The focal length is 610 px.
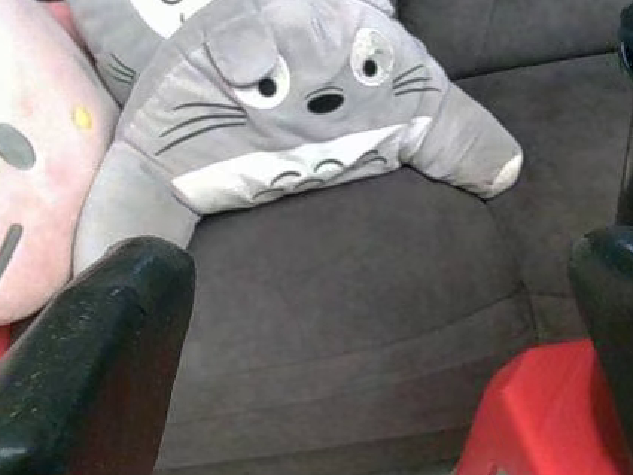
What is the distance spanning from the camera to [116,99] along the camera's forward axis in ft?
2.247

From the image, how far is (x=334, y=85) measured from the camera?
0.593m

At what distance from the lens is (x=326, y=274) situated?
59.6 centimetres

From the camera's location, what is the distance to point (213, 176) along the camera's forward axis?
23.09 inches

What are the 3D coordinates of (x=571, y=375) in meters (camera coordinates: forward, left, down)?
(0.469, -0.199, 0.108)

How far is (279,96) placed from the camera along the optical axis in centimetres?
57.7

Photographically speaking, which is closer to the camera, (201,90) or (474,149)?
(201,90)

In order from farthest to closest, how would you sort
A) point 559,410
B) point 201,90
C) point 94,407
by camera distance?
1. point 201,90
2. point 559,410
3. point 94,407

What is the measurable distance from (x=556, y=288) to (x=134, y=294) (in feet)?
1.922

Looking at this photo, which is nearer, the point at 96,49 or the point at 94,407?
the point at 94,407

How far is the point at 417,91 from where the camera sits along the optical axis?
0.651 metres

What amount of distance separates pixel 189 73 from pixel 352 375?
321 mm

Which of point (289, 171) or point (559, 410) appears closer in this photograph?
point (559, 410)

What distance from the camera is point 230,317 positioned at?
579 mm

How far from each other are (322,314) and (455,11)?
537mm

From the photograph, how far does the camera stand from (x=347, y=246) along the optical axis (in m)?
0.610

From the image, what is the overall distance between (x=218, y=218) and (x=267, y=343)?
141mm

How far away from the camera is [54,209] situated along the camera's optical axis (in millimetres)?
528

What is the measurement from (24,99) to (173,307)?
515mm

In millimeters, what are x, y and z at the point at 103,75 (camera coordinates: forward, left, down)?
(679, 231, -177)

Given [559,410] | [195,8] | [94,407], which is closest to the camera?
[94,407]

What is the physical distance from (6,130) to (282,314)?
28.1 centimetres

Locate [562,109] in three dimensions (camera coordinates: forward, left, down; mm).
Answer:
(766, -315, -164)
